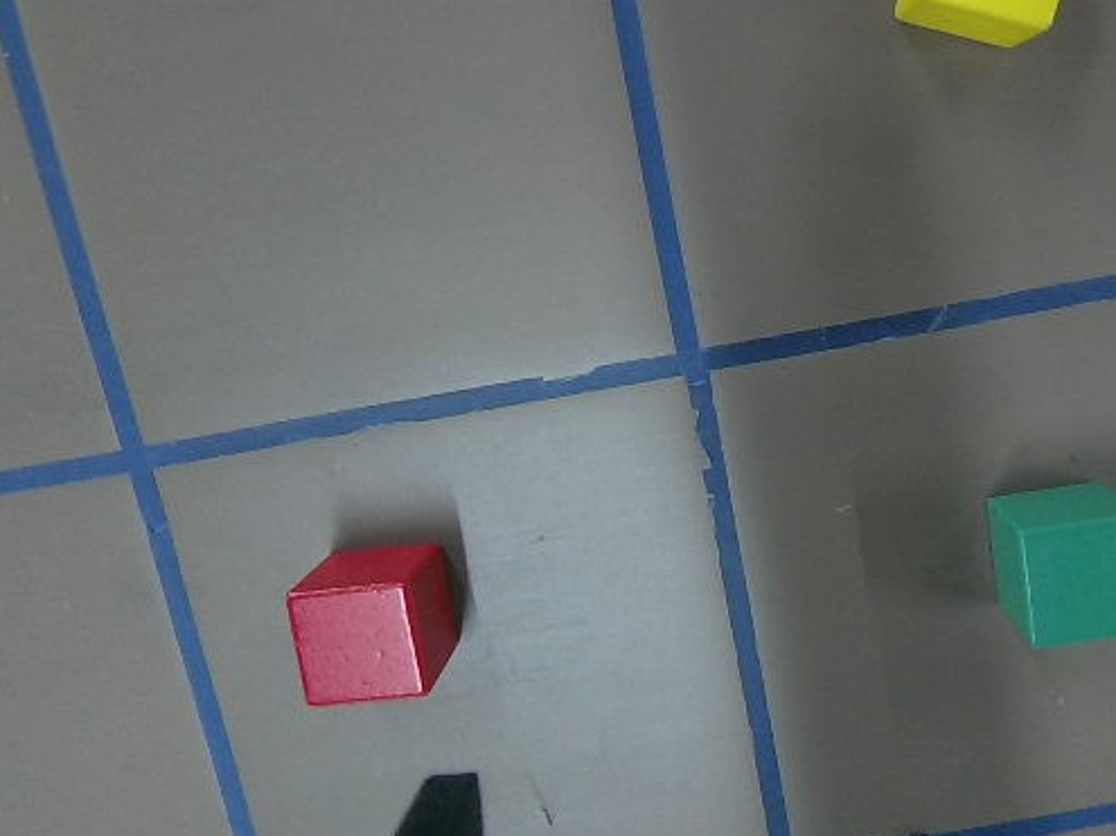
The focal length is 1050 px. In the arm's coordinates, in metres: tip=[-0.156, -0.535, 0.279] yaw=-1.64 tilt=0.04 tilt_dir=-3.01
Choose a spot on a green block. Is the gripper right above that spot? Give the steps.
Green block: pixel (1069, 546)
Going straight down, the gripper lands at: (740, 451)
Error right in the picture: about 0.123 m
Error up in the picture: about -0.031 m
Picture right, in the arm's axes = (cos(yaw), sin(yaw)) = (cos(-1.64), sin(-1.64)) = (-0.069, -0.998)
Picture up, in the arm's axes = (-sin(yaw), cos(yaw)) = (0.998, -0.069)
Move = error right * picture right + error up * picture up = 0.123 * (-0.069, -0.998) + (-0.031) * (0.998, -0.069) = (-0.039, -0.121) m
Goal = tip + move = (-0.156, -0.535) + (-0.039, -0.121) = (-0.195, -0.656) m
Length of the move = sqrt((-0.039)^2 + (-0.121)^2) = 0.127 m
Lined up (within 0.02 m)? 0.127 >= 0.02, so no
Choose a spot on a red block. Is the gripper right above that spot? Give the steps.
Red block: pixel (373, 614)
Going straight down, the gripper lands at: (740, 451)
Error right in the picture: about -0.145 m
Error up in the picture: about -0.052 m
Picture right, in the arm's axes = (cos(yaw), sin(yaw)) = (cos(-1.64), sin(-1.64)) = (-0.069, -0.998)
Picture up, in the arm's axes = (-sin(yaw), cos(yaw)) = (0.998, -0.069)
Move = error right * picture right + error up * picture up = -0.145 * (-0.069, -0.998) + (-0.052) * (0.998, -0.069) = (-0.042, 0.148) m
Goal = tip + move = (-0.156, -0.535) + (-0.042, 0.148) = (-0.198, -0.387) m
Length of the move = sqrt((-0.042)^2 + 0.148^2) = 0.154 m
Lined up (within 0.02 m)? 0.154 >= 0.02, so no
